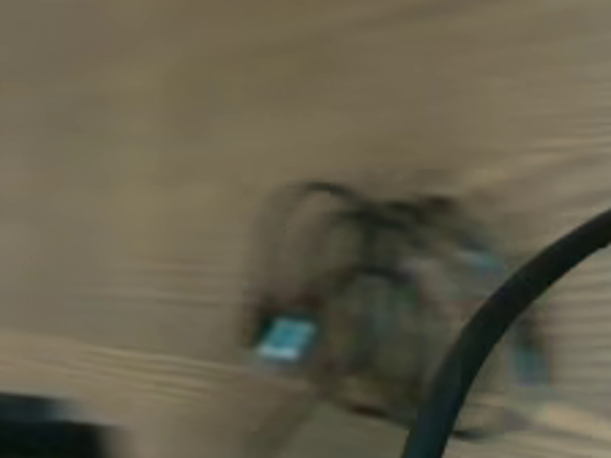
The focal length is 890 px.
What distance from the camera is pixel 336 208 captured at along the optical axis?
526 mm

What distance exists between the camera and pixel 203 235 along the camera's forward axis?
2.038 ft

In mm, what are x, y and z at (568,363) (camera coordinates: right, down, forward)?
(126, 64, 412)

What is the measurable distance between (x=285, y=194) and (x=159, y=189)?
0.134 m

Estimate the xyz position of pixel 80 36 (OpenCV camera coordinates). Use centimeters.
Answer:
(-18.0, -15.7, 74.6)

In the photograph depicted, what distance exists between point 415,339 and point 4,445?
27.1 centimetres

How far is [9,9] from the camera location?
83.5 centimetres

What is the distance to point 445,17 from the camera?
1.542 feet

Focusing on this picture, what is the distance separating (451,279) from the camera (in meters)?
0.464

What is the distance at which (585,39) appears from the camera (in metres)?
0.408

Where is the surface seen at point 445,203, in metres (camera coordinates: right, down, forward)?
(0.076, -0.014, 0.468)

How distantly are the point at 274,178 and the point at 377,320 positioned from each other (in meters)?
0.123

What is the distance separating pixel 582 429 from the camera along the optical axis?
406 millimetres

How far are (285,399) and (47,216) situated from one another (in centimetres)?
32.1

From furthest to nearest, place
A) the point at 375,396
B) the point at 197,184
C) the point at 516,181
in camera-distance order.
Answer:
the point at 197,184 > the point at 375,396 > the point at 516,181

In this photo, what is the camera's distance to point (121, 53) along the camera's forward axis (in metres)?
0.701

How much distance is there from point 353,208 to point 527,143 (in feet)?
0.403

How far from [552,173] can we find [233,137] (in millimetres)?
247

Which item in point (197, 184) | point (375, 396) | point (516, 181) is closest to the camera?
point (516, 181)

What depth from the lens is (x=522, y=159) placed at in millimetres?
433

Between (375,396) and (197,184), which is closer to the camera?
(375,396)

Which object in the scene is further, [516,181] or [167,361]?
[167,361]
